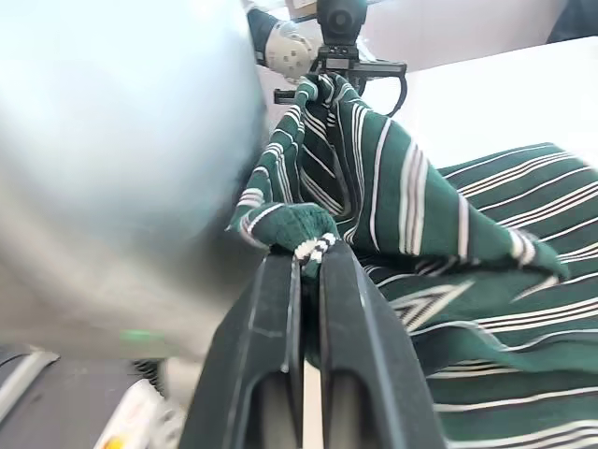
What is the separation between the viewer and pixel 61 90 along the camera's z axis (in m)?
0.11

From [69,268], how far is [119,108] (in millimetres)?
71

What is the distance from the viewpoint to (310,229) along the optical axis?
0.256ft

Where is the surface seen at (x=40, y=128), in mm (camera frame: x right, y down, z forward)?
(-92, -38, 99)

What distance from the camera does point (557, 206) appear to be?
0.669 ft

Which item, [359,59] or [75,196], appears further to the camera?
[359,59]

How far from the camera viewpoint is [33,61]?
98 mm

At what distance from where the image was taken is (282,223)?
7.9 centimetres

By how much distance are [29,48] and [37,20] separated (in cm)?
1.1

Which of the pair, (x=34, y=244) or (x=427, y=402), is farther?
(x=34, y=244)

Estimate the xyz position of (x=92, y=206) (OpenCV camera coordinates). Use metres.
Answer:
(-0.086, -0.012, 0.116)

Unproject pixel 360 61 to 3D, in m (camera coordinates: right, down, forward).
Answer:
(0.049, -0.150, 0.244)

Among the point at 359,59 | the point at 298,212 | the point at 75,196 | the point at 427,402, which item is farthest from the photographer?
the point at 359,59

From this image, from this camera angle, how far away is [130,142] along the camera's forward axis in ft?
0.42

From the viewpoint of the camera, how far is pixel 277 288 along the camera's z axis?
6.5 cm

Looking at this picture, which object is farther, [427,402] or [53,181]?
[53,181]

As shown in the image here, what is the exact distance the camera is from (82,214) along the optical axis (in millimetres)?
113

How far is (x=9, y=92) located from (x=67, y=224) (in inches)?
1.87

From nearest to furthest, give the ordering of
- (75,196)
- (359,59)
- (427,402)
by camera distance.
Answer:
(427,402) → (75,196) → (359,59)

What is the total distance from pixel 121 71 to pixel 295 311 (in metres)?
0.13

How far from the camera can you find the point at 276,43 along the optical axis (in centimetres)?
33.3

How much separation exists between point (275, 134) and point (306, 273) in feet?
0.41
